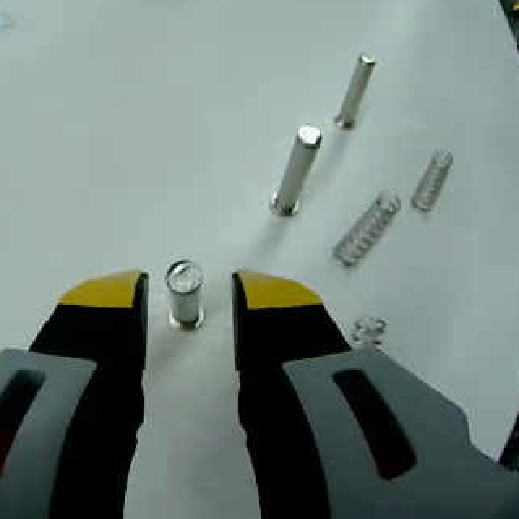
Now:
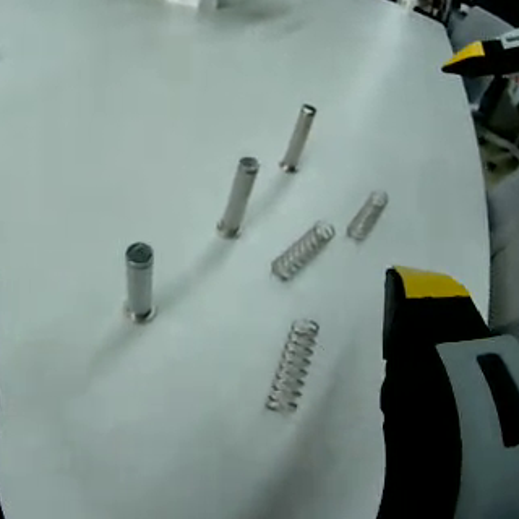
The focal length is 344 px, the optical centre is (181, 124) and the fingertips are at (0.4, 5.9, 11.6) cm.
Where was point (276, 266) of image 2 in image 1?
[339, 251]
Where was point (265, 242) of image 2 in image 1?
[324, 219]
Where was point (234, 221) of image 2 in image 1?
[290, 198]
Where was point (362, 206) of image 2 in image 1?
[426, 170]
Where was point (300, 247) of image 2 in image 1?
[365, 225]
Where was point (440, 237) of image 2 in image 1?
[503, 202]
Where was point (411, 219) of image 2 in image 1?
[474, 178]
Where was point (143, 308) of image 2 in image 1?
[190, 316]
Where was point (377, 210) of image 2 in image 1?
[441, 173]
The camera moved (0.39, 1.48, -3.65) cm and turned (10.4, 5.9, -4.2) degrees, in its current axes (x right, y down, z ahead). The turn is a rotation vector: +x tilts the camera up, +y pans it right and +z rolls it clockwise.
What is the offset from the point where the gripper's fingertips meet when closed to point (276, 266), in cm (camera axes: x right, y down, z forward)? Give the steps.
In image 1: (339, 251)
Lens distortion: large, but it mostly cancels out here
With the camera's turn undone = (339, 251) rotated by (-10.4, -5.9, 4.2) degrees = (298, 332)
Disparity in y = 332 - 266 = 66 px
Pixels from centre = 332 - 124 = 208 px
Depth = (focal length * move down - pixels from centre * move ahead) / disparity = (344 * 1.48 - 208 * (-3.65)) / 66 = (509.12 - (-759.2)) / 66 = 1268.32 / 66 = 19.2 cm
Right of the camera ≈ 5.8 cm
Down from the camera ≈ 8.7 cm
From the fingertips = (right, down, depth) - fingertips = (5.8, 8.7, 19.2) - (0.4, 5.9, 11.6) = (5.4, 2.8, 7.6) cm
Between the fingers? no
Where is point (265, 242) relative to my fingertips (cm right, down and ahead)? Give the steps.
In image 1: (324, 219)
Lens distortion: large, but it mostly cancels out here
With the camera's turn undone = (324, 219) rotated by (-10.4, -5.9, 4.2) degrees = (283, 295)
Disparity in y = 295 - 242 = 53 px
Pixels from centre = 295 - 124 = 171 px
Depth = (focal length * move down - pixels from centre * move ahead) / disparity = (344 * 1.48 - 171 * (-3.65)) / 53 = (509.12 - (-624.15)) / 53 = 1133.27 / 53 = 21.4 cm
Right of the camera ≈ 5.5 cm
Down from the camera ≈ 7.8 cm
From the fingertips = (right, down, depth) - fingertips = (5.5, 7.8, 21.4) - (0.4, 5.9, 11.6) = (5.1, 1.9, 9.8) cm
Between the fingers? no
